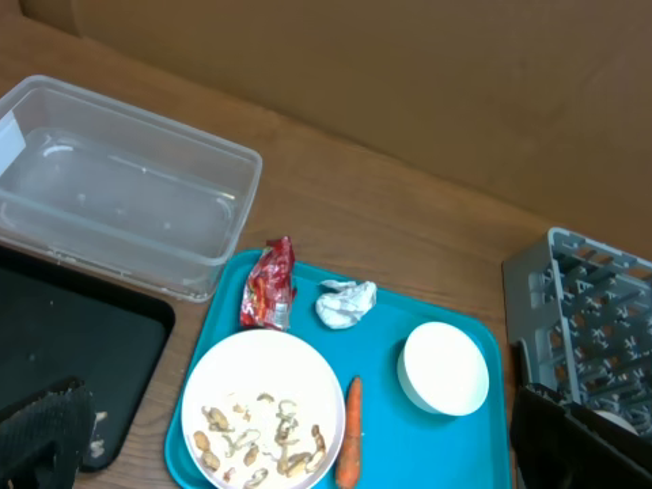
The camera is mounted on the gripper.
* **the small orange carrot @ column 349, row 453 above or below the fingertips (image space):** Below
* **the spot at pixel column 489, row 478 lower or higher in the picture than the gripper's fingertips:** Lower
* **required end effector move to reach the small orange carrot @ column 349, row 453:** Right by 50 millimetres, down by 349 millimetres, forward by 267 millimetres
